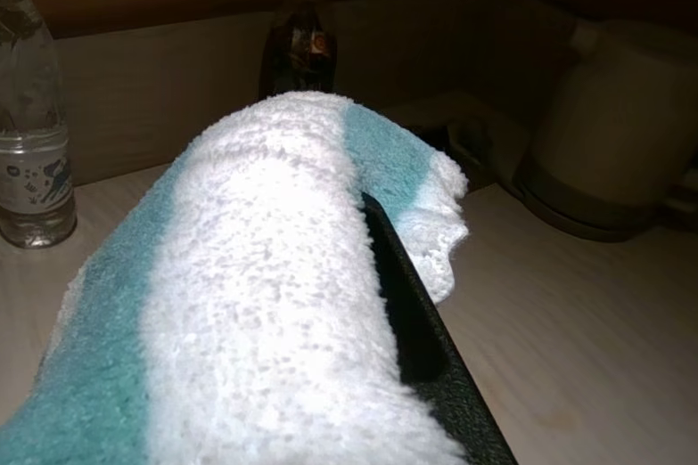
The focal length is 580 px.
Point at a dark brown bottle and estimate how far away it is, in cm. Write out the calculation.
Position in the image: (299, 52)
Edge pixels: (271, 25), (334, 32)
Size in the image = sqrt((334 - 271)^2 + (32 - 25)^2) = 63 px
Real size: about 5.2 cm
Depth = focal length * real size / size in the image = 580 * 5.2 / 63 = 47.9 cm
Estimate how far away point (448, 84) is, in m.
0.805
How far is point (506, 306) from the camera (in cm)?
50.2
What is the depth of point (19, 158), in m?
0.435
